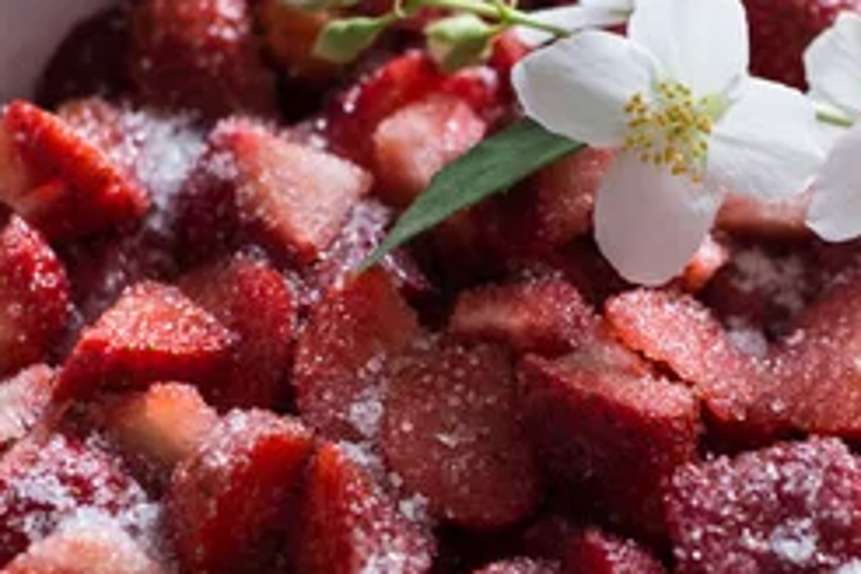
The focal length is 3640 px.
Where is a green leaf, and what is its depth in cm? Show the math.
Location: (477, 180)
Opposite edges: (362, 267), (561, 134)
Apparent span = sqrt((561 - 362)^2 + (267 - 134)^2) = 239 px
True span: about 3.5 cm
Distance = focal length * true span / apparent span = 3640 * 3.5 / 239 = 53.3 cm
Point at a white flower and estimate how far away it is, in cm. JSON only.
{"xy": [673, 120], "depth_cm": 51.7}
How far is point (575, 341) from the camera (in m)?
0.523
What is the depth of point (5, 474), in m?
0.511
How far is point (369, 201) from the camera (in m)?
0.545
